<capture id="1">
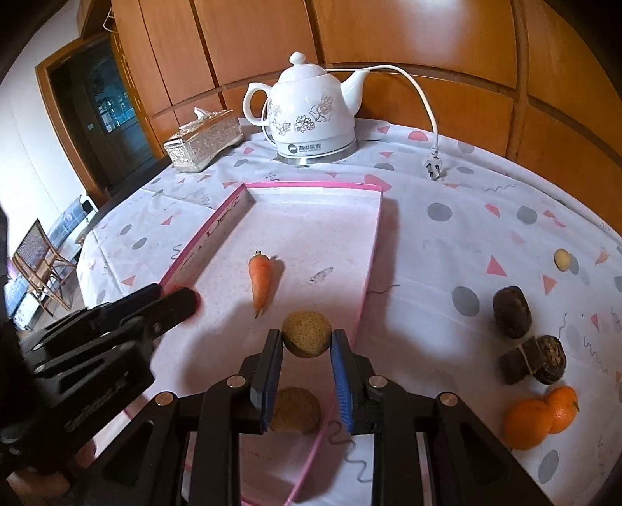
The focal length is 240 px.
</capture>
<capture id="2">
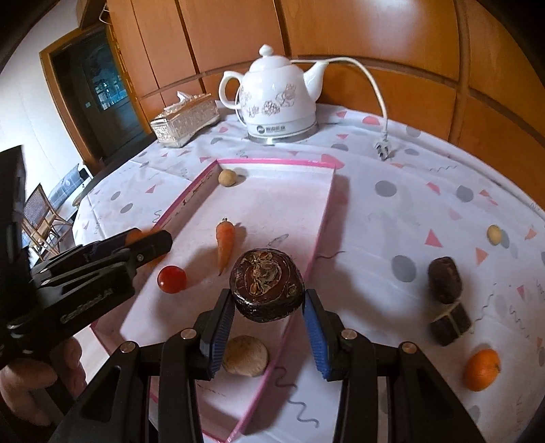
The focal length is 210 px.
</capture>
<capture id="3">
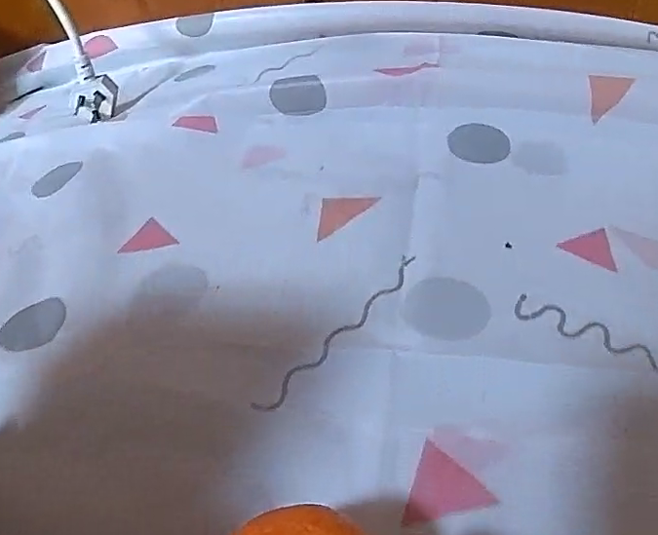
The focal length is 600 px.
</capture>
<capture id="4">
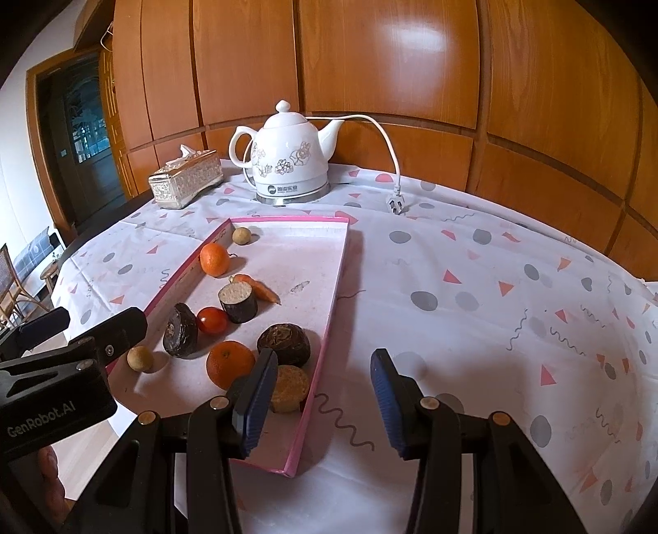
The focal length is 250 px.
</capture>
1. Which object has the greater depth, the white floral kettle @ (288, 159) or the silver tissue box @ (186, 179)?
silver tissue box
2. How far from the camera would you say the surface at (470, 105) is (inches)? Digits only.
12.3
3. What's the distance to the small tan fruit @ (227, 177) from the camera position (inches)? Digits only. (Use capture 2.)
11.3
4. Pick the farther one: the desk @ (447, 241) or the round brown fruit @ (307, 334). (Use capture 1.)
desk
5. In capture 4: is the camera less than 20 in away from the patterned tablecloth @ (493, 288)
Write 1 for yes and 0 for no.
1
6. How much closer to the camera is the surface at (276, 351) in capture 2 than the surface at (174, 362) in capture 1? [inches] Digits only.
2.2
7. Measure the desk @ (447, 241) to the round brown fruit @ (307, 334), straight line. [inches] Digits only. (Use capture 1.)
7.4
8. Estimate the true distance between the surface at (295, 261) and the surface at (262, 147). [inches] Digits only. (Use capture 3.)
3.8
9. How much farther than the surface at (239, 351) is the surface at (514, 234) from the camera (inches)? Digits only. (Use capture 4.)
7.1
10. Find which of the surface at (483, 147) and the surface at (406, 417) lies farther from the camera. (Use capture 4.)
surface at (483, 147)
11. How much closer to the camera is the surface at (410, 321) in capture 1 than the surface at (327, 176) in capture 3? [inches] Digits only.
4.2
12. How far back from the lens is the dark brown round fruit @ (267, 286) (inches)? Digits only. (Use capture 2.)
4.4
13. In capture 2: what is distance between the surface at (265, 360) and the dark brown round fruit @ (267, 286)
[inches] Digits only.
2.2
